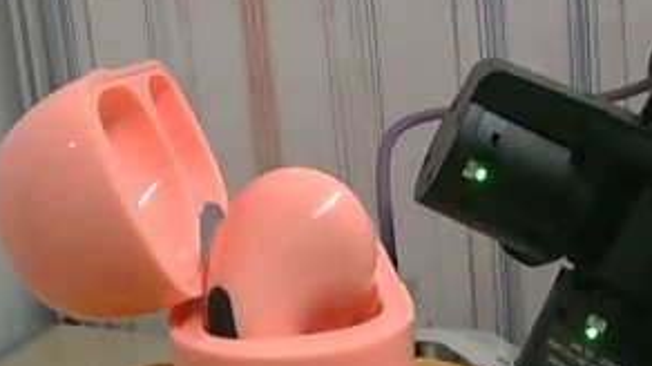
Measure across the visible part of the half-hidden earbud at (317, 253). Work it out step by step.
Real size: about 1.4 cm
Edges: (211, 253), (376, 253)
Size in the image = 376 - 211 = 165 px
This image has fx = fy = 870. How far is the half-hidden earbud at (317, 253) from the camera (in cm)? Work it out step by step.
Distance from the camera = focal length * real size / size in the image = 870 * 1.4 / 165 = 7.4 cm
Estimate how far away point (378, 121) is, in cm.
80.3
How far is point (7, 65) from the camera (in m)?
0.97
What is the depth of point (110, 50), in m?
0.91
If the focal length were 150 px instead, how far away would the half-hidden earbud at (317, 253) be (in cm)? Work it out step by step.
Distance from the camera = focal length * real size / size in the image = 150 * 1.4 / 165 = 1.3 cm
